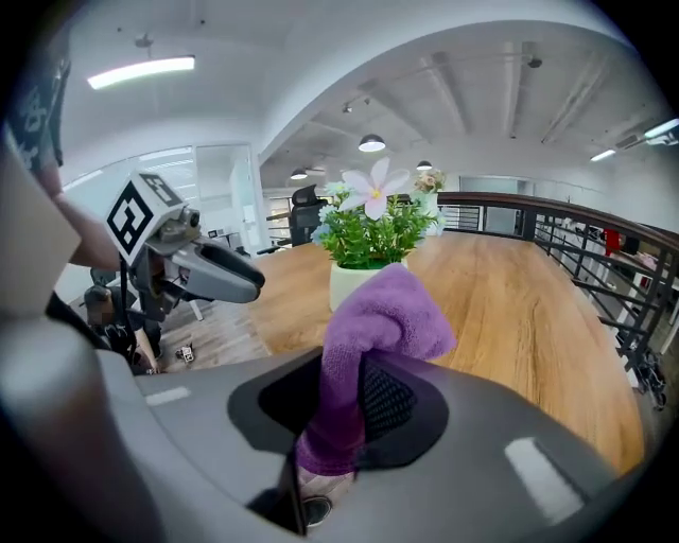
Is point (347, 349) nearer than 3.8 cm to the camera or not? no
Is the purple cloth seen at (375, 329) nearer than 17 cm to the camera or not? yes
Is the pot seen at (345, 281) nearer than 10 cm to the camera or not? no
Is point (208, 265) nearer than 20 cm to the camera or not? yes
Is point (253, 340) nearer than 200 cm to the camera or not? yes
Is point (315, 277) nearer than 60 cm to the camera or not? yes
